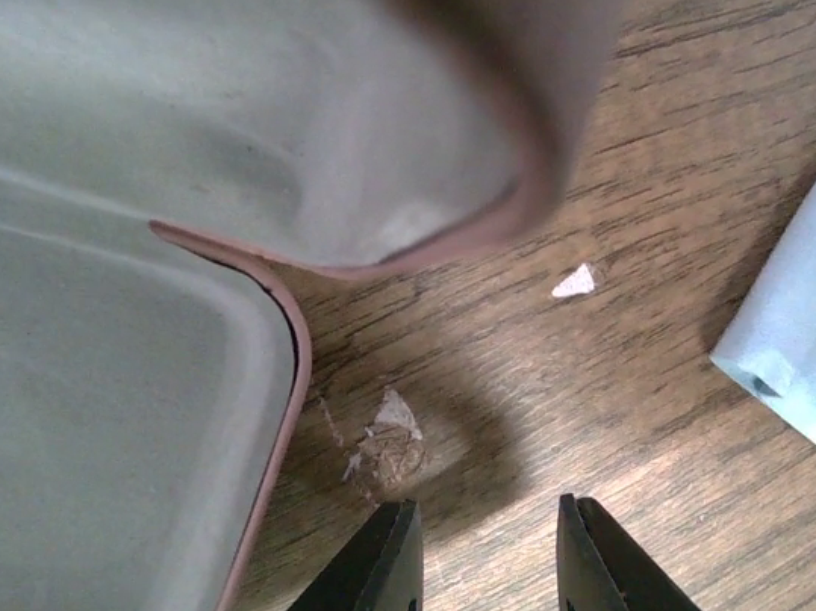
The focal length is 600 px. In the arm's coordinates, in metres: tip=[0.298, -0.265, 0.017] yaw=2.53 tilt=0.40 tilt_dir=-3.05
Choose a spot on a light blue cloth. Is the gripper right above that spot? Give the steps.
Light blue cloth: at (800, 342)
Spot straight below the gripper: (474, 504)
Gap right in the image ≈ 0.061 m
Gap up in the image ≈ 0.026 m
Image right, in the arm's axes = (cos(yaw), sin(yaw)) = (cos(2.53), sin(2.53)) = (-0.819, 0.574)
Image up, in the arm's axes = (-sin(yaw), cos(yaw)) = (-0.574, -0.819)
Move = gap right × image right + gap up × image up = 0.061 × (-0.819, 0.574) + 0.026 × (-0.574, -0.819) = (-0.065, 0.014) m
New position = tip + move = (0.298, -0.265) + (-0.065, 0.014) = (0.233, -0.251) m
Length of the move = √((-0.065)² + 0.014²) = 0.066 m
Lined up (within 0.02 m)? 0.066 ≥ 0.02, so no
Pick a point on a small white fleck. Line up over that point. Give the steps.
Small white fleck: at (580, 282)
Spot straight below the gripper: (474, 504)
Gap right in the image ≈ 0.020 m
Gap up in the image ≈ 0.038 m
Image right, in the arm's axes = (cos(yaw), sin(yaw)) = (cos(2.53), sin(2.53)) = (-0.819, 0.574)
Image up, in the arm's axes = (-sin(yaw), cos(yaw)) = (-0.574, -0.819)
Move = gap right × image right + gap up × image up = 0.020 × (-0.819, 0.574) + 0.038 × (-0.574, -0.819) = (-0.038, -0.020) m
New position = tip + move = (0.298, -0.265) + (-0.038, -0.020) = (0.260, -0.285) m
Length of the move = √((-0.038)² + (-0.020)²) = 0.043 m
Lined up before the move (within 0.02 m)? 0.043 ≥ 0.02, so no
